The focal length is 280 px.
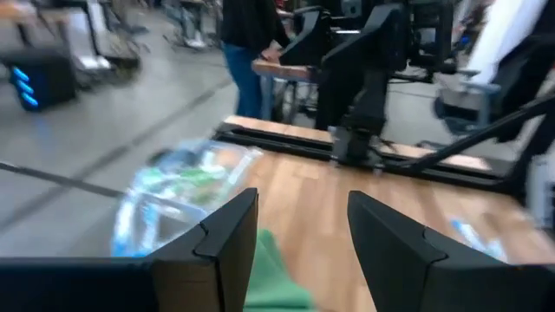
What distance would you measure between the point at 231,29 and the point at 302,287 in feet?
5.483

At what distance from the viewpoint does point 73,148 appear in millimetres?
2334

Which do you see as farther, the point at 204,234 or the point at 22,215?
the point at 22,215

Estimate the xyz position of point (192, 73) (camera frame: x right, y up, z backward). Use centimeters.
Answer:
(-145.3, 143.4, -471.9)

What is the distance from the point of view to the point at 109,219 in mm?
1657

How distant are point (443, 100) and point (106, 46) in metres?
4.751

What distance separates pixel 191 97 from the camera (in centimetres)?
365.9

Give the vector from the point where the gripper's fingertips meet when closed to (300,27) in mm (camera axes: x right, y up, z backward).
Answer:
(16, 180, -235)

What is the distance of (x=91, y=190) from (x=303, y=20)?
2.048 meters

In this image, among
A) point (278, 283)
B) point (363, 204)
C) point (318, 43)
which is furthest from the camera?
point (278, 283)

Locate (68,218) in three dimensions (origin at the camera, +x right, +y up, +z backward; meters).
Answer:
(-1.240, -0.357, -1.638)

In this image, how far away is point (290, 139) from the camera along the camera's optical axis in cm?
79.2

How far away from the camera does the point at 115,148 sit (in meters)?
2.391

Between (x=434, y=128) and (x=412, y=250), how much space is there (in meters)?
3.694

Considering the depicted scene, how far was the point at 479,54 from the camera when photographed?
2.863 metres

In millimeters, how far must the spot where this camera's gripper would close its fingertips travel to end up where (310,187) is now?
516

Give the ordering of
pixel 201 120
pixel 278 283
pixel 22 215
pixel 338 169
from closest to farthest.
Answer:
pixel 278 283 < pixel 338 169 < pixel 22 215 < pixel 201 120

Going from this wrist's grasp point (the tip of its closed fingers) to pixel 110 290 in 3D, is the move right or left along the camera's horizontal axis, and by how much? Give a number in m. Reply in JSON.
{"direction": "left", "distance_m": 0.031}

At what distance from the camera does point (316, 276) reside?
16.54 inches

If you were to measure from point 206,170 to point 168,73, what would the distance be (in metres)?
4.576

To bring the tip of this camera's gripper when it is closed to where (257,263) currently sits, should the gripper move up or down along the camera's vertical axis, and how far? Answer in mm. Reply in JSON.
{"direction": "down", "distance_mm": 134}

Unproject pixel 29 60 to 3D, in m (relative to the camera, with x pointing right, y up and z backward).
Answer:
(-2.417, 0.948, -2.685)

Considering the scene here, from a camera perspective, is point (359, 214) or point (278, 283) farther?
point (278, 283)

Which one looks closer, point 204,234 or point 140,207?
point 204,234

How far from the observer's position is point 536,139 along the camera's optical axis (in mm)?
602

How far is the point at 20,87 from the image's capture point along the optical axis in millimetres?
2741

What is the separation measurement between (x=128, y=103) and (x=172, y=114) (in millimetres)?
623
